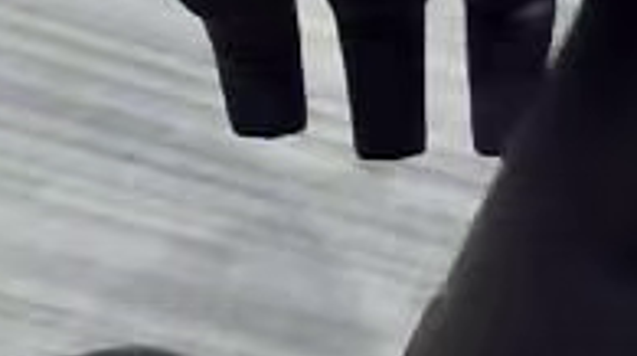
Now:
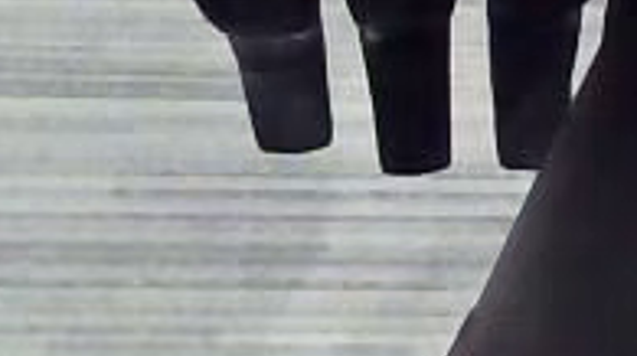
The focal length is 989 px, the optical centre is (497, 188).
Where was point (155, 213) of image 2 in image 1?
[6, 46]
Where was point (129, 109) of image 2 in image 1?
out of view
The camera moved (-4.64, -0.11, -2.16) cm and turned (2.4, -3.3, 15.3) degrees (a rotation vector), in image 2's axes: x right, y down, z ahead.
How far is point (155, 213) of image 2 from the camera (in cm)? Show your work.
Same point in image 1: (6, 46)
Lens distortion: small
With the camera's turn undone = (6, 46) rotated by (-2.4, 3.3, -15.3) degrees = (62, 214)
Parallax in x = 62 - 155 = -93 px
Pixels from centre = 62 - 497 = -435 px
Depth = (focal length * move right - pixels from centre * move ahead) / parallax = (989 * (-4.64) - (-435) * (-2.16)) / (-93) = (-4588.96 - 939.6) / (-93) = -5528.56 / (-93) = 59.4 cm
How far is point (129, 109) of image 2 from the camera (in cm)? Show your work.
Same point in image 1: out of view, so can't triangulate
Estimated depth: about 61.4 cm
